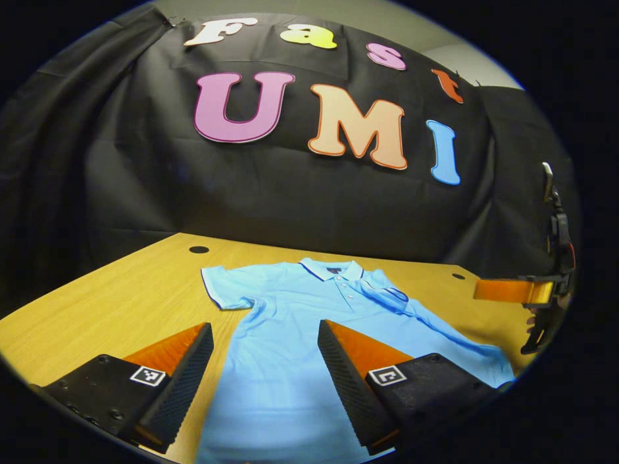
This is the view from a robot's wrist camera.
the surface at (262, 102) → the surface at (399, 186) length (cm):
53.4
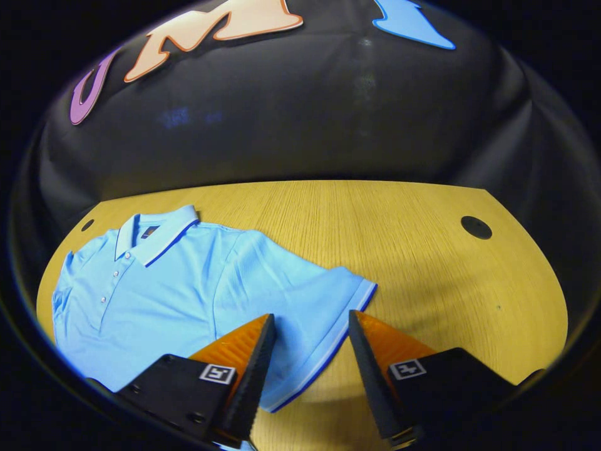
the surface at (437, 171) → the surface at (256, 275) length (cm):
38.2
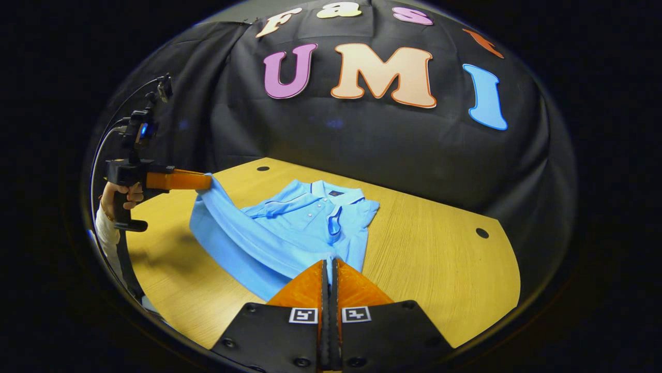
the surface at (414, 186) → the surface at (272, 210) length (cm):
47.6
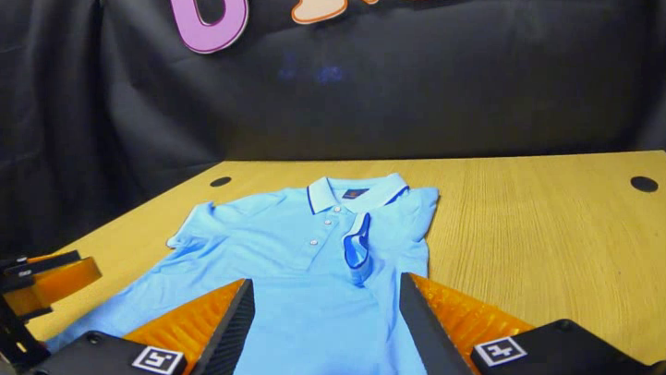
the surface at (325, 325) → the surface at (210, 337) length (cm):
18.5
